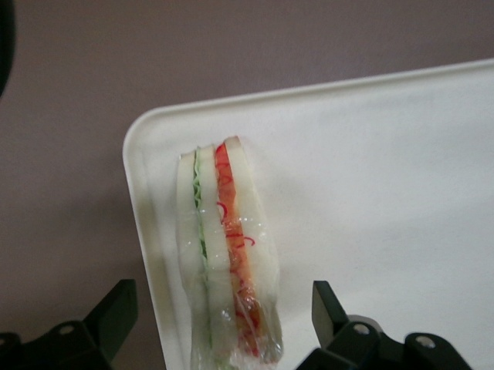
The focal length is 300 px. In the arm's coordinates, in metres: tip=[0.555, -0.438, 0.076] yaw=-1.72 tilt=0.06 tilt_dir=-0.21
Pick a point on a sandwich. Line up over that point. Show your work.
Sandwich: pixel (228, 254)
Going straight down, the gripper lands at: (226, 284)
Error right in the picture ≈ 0.001 m
Error up in the picture ≈ 0.015 m
Picture right, in the arm's axes = (cos(yaw), sin(yaw)) = (cos(-1.72), sin(-1.72)) = (-0.149, -0.989)
Picture up, in the arm's axes = (-sin(yaw), cos(yaw)) = (0.989, -0.149)
Move = error right × picture right + error up × picture up = 0.001 × (-0.149, -0.989) + 0.015 × (0.989, -0.149) = (0.015, -0.003) m
New position = tip + move = (0.555, -0.438) + (0.015, -0.003) = (0.570, -0.441) m
Length of the move = √(0.015² + (-0.003)²) = 0.015 m
Lined up before moving (within 0.02 m)? 0.015 < 0.02, so yes
